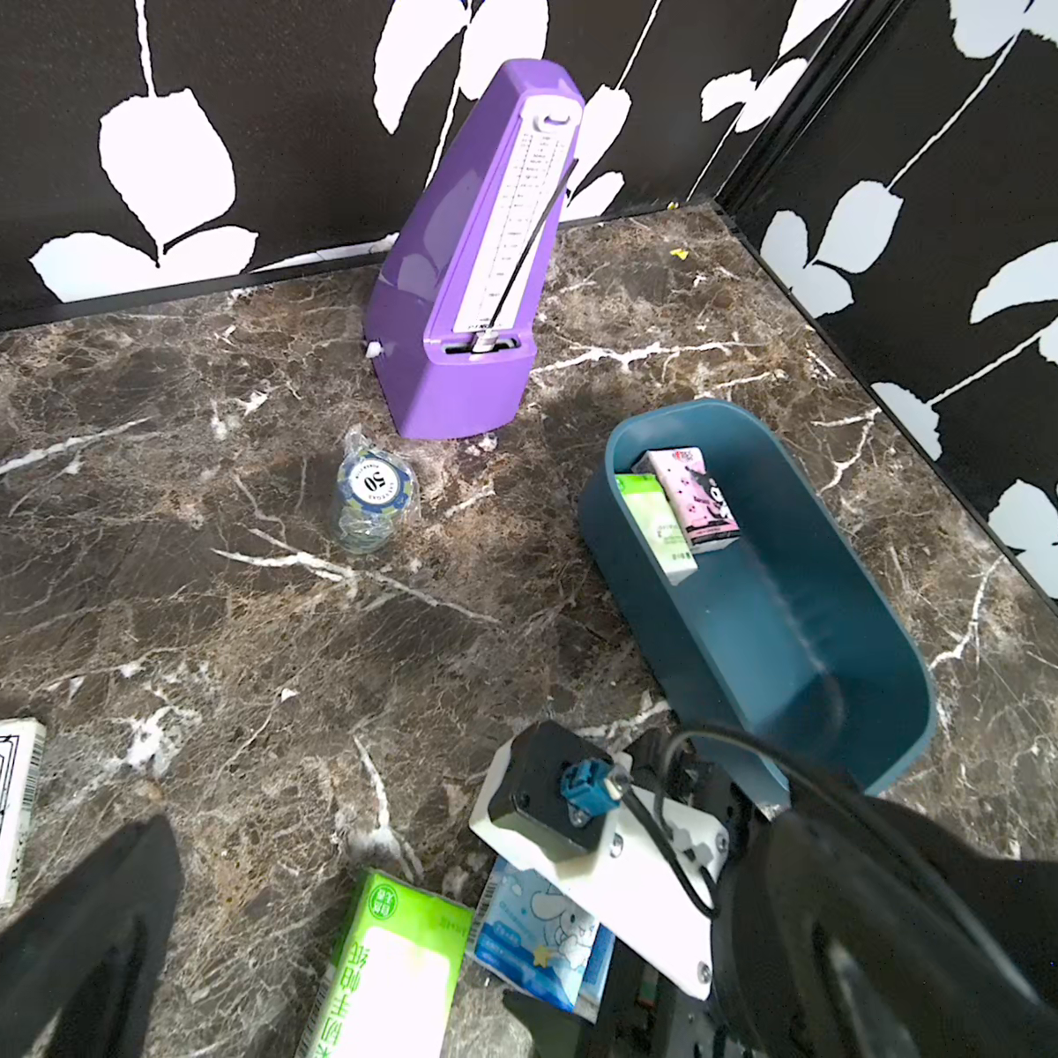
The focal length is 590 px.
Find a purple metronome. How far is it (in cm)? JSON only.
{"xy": [456, 295], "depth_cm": 34.5}
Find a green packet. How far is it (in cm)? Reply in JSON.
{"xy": [391, 979], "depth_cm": 24.7}
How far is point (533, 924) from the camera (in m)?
0.252
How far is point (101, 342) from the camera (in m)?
0.366
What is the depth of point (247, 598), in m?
0.325
